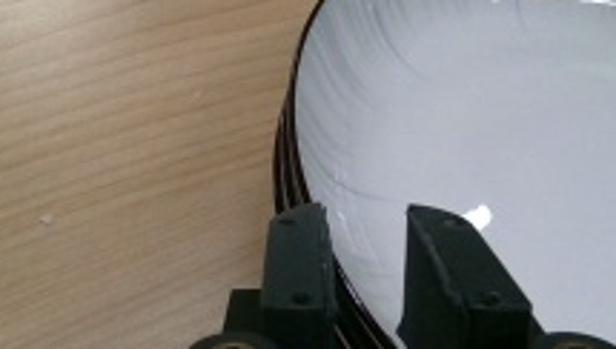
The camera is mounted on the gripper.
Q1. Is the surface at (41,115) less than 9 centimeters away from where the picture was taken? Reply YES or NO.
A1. NO

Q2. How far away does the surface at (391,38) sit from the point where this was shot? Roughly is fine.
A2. 17 centimeters

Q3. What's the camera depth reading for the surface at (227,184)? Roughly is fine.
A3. 17 centimeters

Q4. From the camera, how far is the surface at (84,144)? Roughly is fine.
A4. 17 centimeters

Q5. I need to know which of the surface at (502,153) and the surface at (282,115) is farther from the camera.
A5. the surface at (502,153)

